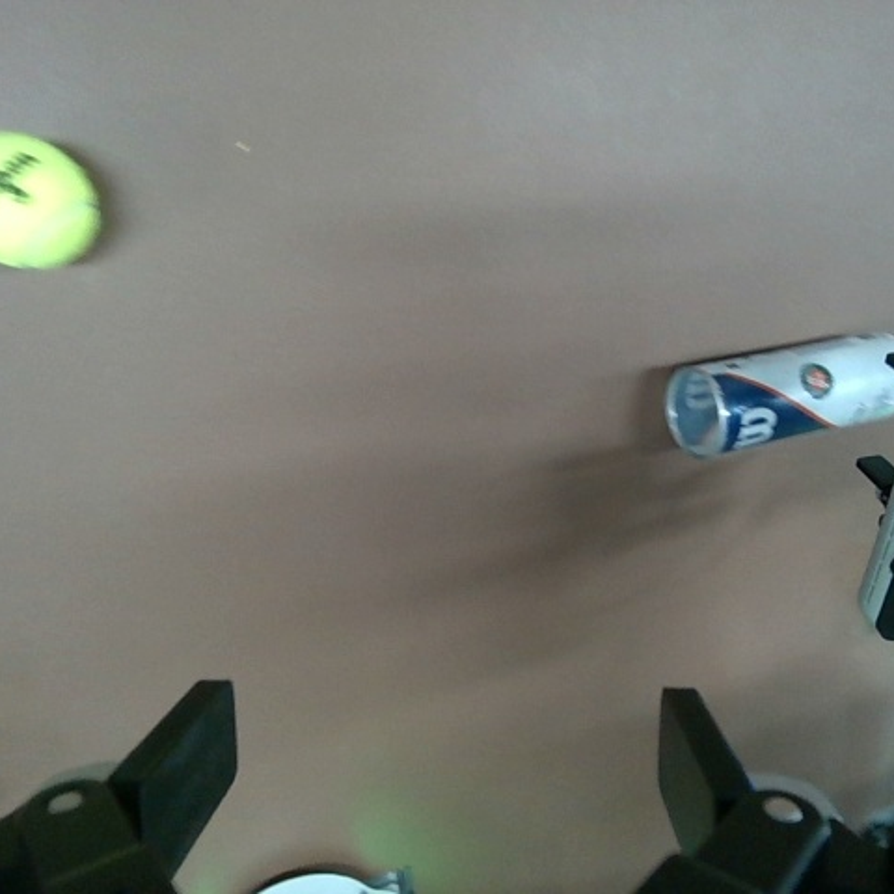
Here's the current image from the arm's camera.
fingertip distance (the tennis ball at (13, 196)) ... 35.5 cm
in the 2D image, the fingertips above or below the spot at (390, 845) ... above
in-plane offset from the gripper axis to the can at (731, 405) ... 18.7 cm to the right and 6.6 cm up
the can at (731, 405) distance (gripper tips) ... 43.0 cm
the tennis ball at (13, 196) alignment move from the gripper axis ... 22.9 cm to the left and 17.4 cm up
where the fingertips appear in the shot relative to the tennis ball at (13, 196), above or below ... below
